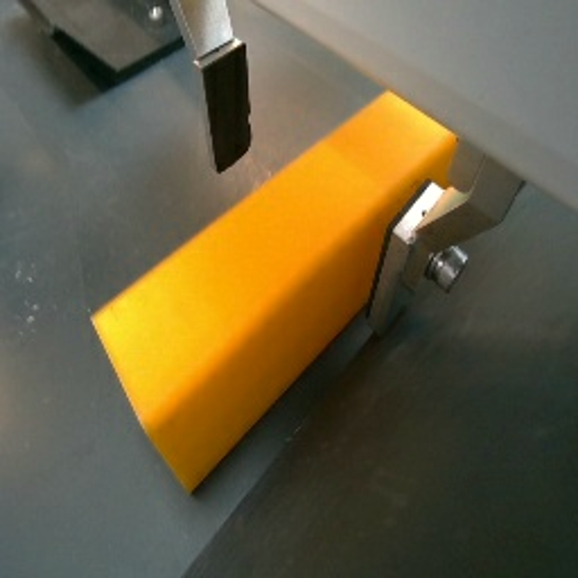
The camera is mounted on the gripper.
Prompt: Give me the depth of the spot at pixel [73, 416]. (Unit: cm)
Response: 13.2 cm.

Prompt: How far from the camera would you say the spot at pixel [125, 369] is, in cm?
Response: 8.8 cm.

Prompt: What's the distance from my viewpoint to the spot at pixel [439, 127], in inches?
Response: 5.1 in.

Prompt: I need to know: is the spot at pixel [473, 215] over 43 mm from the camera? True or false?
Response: True.

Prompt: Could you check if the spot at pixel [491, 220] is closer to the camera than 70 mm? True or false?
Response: False.

